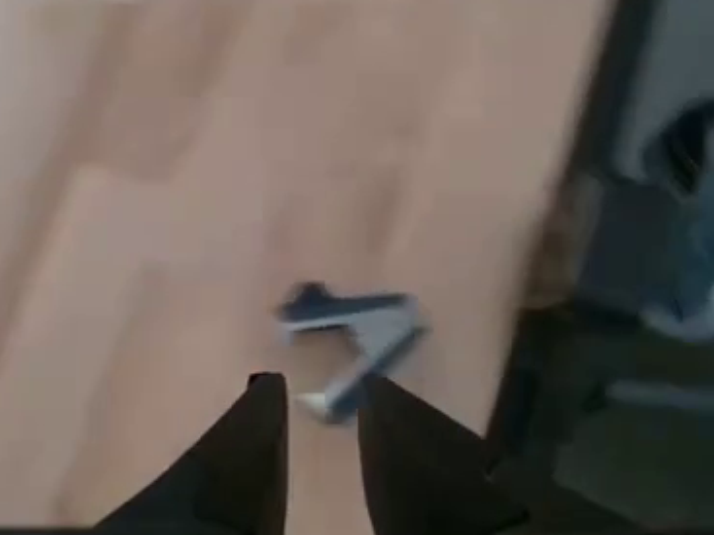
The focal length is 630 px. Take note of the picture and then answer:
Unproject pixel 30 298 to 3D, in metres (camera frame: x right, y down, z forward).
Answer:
(-0.142, 0.013, 0.256)

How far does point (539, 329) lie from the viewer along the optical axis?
0.820ft

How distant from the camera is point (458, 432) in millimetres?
83

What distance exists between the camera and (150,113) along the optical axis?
10.86 inches

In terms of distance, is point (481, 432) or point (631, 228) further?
point (481, 432)

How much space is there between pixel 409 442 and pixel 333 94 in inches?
8.81

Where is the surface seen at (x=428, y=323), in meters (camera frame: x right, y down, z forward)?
(0.028, 0.023, 0.259)

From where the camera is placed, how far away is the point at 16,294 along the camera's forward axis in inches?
10.07

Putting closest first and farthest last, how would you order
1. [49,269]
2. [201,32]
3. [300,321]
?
1. [300,321]
2. [49,269]
3. [201,32]

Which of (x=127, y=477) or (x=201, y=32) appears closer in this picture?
(x=127, y=477)

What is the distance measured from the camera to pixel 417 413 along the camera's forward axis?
90mm

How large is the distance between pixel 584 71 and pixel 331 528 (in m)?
0.216

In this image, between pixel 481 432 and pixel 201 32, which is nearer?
pixel 481 432

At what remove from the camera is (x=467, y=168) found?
0.274 m

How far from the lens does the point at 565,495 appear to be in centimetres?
6.9

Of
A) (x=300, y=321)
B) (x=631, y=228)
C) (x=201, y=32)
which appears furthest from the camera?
(x=201, y=32)

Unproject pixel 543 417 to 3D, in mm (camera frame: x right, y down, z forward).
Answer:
(68, 56, 243)

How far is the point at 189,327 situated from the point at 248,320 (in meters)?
0.025

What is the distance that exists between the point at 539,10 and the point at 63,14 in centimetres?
21.7

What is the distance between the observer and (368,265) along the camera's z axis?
264 mm

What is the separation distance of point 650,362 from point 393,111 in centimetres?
14.4

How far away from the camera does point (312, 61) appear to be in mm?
284

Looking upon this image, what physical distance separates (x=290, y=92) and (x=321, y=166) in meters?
0.037
